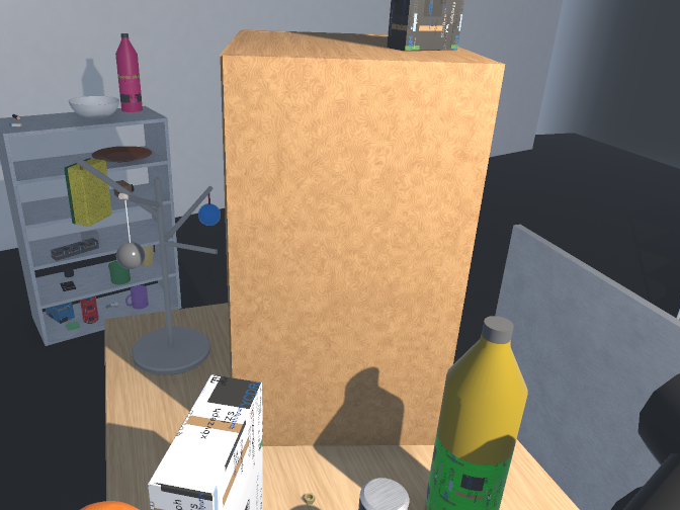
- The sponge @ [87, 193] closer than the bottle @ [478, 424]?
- Nope
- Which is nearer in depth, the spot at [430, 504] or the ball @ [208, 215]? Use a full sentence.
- Between the spot at [430, 504] and the ball @ [208, 215], the lens is nearest to the spot at [430, 504].
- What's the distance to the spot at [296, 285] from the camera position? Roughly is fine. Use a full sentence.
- The camera sees the spot at [296, 285] at a depth of 74 centimeters.
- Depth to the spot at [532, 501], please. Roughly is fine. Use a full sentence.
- From where the picture was taken, the spot at [532, 501] is about 80 centimeters away.
